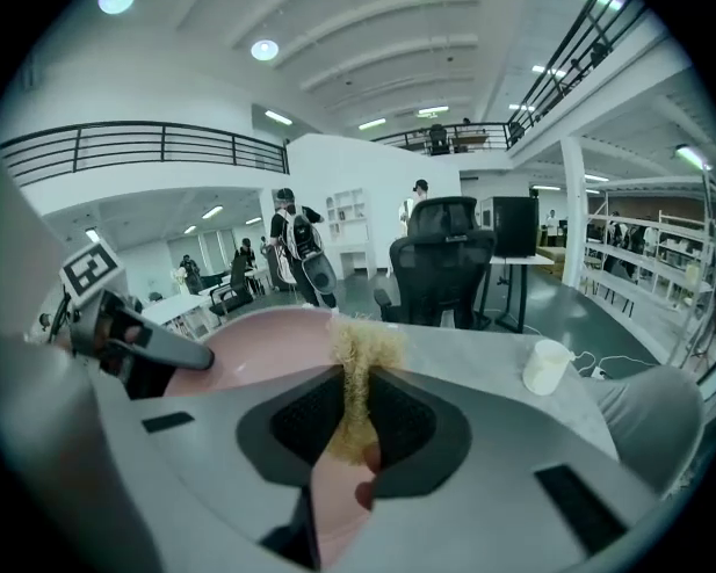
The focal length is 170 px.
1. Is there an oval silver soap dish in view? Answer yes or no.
no
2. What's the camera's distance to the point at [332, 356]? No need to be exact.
11cm
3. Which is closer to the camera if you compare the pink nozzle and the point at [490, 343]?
pink nozzle not found
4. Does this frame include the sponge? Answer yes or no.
yes
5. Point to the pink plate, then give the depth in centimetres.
[265, 342], 18cm
